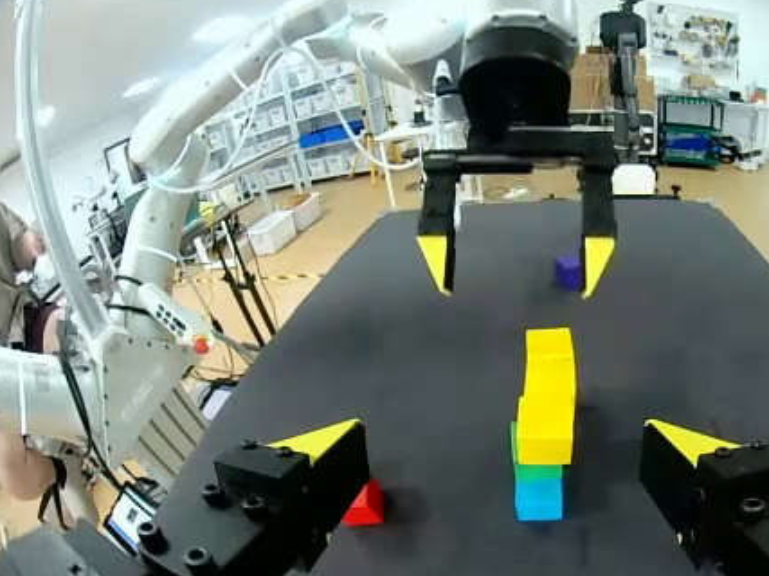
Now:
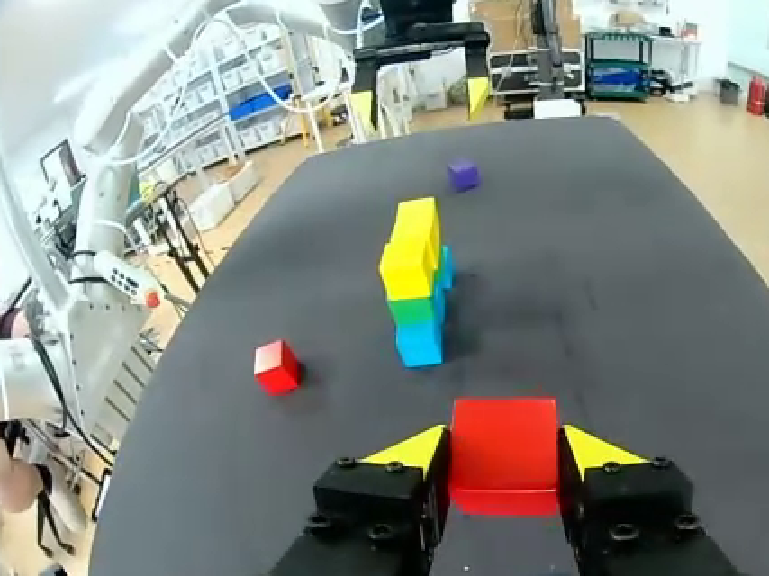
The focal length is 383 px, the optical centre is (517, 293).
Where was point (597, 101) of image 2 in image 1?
[668, 167]
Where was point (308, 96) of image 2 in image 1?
[382, 137]
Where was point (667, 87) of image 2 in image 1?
[736, 154]
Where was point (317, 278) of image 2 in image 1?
[403, 380]
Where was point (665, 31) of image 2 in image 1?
[735, 95]
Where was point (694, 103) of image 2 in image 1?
[761, 172]
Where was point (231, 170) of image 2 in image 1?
[296, 198]
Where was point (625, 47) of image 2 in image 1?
[697, 111]
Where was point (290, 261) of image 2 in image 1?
[368, 349]
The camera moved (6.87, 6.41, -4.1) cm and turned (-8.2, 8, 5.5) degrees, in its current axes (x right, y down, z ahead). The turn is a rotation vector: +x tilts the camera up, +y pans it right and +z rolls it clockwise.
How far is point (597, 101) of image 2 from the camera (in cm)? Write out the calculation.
In image 1: (668, 167)
Lens distortion: too large to triangulate
Depth ~ 354.0 cm
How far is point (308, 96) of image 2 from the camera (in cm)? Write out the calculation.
In image 1: (382, 137)
Lens distortion: too large to triangulate
Depth ~ 184.2 cm
